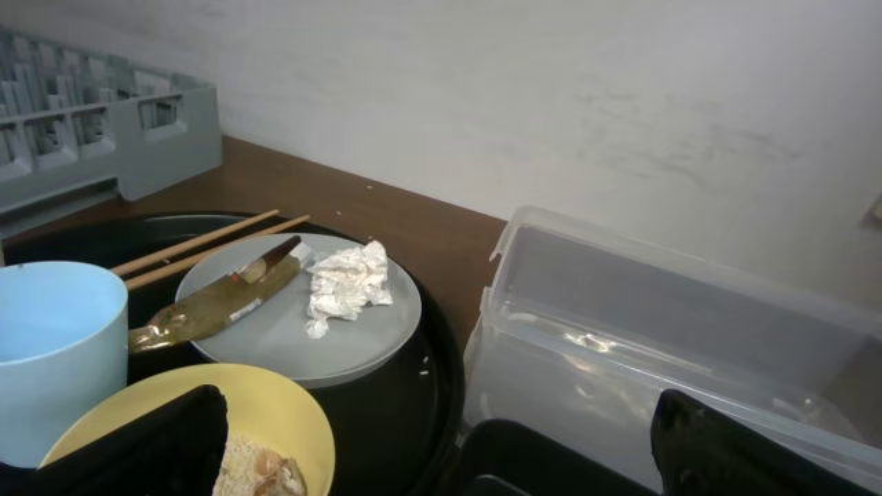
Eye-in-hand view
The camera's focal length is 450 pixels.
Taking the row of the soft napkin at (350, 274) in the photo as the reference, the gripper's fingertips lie below it.
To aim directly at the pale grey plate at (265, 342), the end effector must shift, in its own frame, down.
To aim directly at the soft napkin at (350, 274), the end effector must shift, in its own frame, down.
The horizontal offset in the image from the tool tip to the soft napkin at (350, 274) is 0.07 meters left.
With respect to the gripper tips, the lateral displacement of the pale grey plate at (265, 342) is 0.13 meters left.
